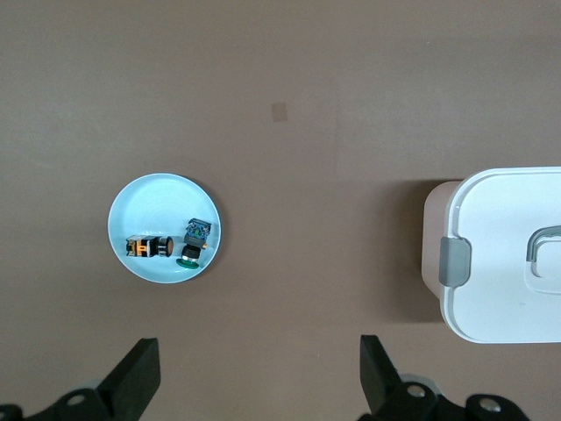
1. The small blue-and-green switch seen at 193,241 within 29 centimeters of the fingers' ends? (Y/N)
N.
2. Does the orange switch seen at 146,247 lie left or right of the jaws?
Left.
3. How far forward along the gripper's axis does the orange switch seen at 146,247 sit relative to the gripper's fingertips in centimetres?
37.6 centimeters.
